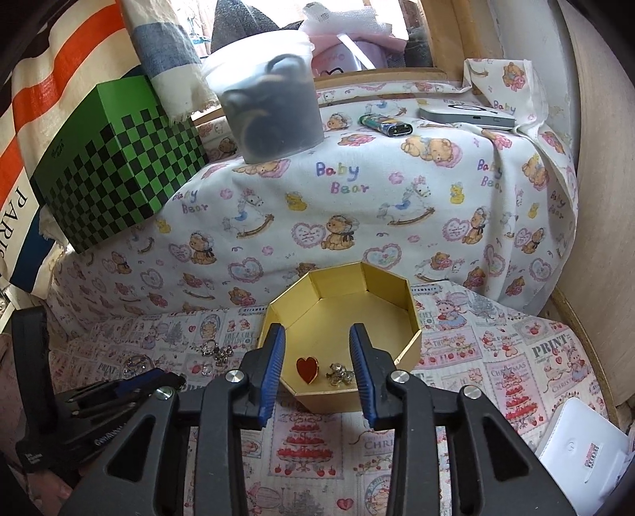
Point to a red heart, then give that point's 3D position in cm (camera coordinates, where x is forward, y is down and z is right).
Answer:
(306,366), at (18.4, 7.9, -0.9)

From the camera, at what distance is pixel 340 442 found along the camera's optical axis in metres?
0.14

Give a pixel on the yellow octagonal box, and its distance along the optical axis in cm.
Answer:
[408, 345], 13.9 cm

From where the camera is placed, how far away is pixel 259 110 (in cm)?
15.2

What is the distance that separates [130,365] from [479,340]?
38.7 centimetres

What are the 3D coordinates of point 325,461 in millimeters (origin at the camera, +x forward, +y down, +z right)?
(129, 134, 5)

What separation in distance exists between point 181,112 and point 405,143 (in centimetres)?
19.9

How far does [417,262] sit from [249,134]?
7.53 inches

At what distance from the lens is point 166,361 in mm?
224

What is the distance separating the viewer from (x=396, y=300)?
0.685 ft

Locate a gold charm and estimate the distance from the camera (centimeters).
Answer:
[339, 373], 17.1 centimeters

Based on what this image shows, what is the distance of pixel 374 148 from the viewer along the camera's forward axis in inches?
6.19

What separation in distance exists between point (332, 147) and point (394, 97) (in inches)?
5.17

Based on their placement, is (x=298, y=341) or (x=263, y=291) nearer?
(x=298, y=341)

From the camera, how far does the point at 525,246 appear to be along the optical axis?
0.20m

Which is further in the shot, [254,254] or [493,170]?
[254,254]

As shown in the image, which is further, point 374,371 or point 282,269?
point 282,269

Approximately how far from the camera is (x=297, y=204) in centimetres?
18.6

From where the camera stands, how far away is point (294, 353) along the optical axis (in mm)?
204

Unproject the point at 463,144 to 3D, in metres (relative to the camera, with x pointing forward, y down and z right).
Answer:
(0.144, -0.094, 0.111)
